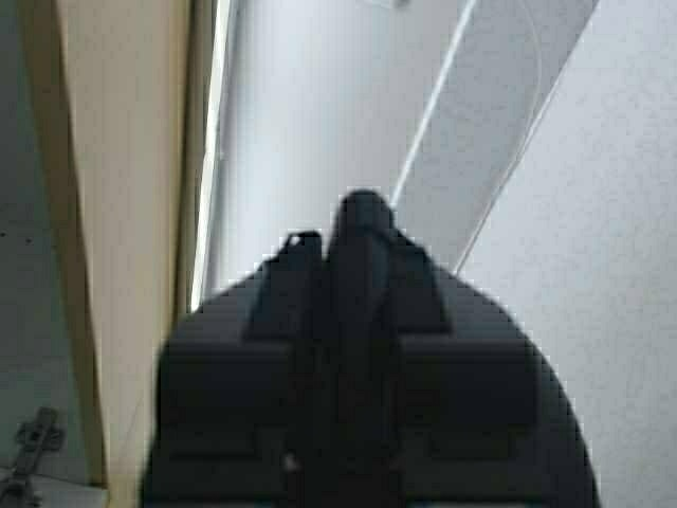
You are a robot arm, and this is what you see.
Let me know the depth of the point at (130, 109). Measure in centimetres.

46 cm.

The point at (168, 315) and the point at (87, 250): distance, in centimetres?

49 cm.

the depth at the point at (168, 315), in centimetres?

90 cm.

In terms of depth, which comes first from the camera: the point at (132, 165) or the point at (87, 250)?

The point at (87, 250).

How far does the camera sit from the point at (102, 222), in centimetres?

45 cm.

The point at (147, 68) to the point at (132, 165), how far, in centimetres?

7 cm.

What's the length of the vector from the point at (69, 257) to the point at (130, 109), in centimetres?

11 cm.

